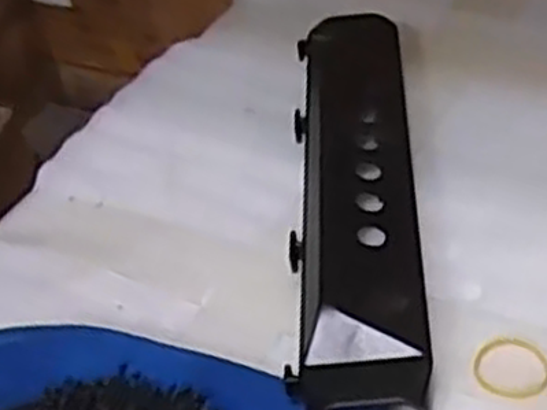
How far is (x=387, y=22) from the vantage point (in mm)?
547

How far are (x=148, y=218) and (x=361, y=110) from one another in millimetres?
118

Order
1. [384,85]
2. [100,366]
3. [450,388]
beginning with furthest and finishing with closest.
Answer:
[384,85], [100,366], [450,388]

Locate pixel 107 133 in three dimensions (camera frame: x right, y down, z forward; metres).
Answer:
(-0.090, -0.039, 0.547)

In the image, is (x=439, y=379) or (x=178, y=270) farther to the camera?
(x=178, y=270)

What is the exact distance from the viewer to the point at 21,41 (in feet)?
6.32

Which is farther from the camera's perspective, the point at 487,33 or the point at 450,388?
the point at 487,33

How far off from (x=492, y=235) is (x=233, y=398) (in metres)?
0.14

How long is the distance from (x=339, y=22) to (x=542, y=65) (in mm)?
118

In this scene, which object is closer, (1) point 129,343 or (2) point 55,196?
(1) point 129,343

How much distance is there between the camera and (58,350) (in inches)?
16.68

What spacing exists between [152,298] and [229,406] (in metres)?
0.08

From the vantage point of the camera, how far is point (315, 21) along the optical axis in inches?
22.33

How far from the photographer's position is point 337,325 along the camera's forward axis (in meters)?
0.38

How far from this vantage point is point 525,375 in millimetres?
377

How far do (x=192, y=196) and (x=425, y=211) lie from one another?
121 mm

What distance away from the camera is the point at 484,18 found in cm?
56.7

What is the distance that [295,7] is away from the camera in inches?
23.14

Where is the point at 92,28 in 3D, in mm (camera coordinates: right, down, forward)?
(-336, -331, 1880)

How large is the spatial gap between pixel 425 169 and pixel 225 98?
124 millimetres

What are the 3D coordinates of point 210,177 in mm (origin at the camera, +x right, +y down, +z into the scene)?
(-31, -14, 500)

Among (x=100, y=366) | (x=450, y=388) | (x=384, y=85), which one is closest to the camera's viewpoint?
(x=450, y=388)

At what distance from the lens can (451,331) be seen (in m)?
0.40
